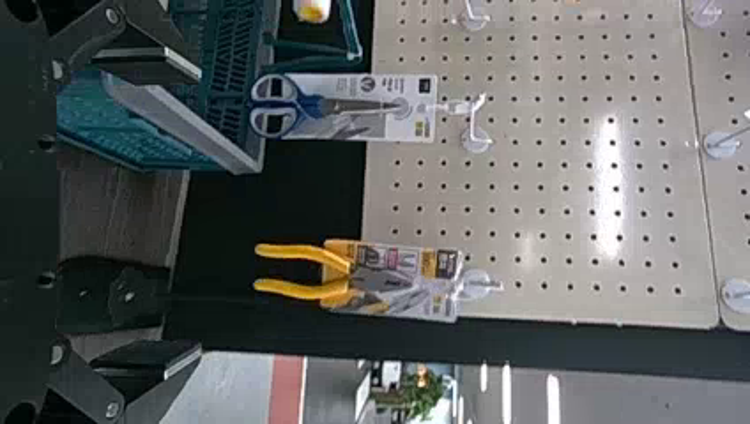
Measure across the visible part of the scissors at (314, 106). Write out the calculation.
Actual size ~ 16.6 cm
Edge pixels: (250, 106), (400, 106)
Size in pixels = 400 - 250 = 150 px
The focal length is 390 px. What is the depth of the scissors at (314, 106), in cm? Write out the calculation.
Depth = focal length * actual size / size in pixels = 390 * 16.6 / 150 = 43.2 cm
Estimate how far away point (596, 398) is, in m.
2.393
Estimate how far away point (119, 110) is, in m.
0.308
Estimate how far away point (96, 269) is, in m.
0.397
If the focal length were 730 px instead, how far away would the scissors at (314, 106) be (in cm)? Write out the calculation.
Depth = focal length * actual size / size in pixels = 730 * 16.6 / 150 = 80.8 cm
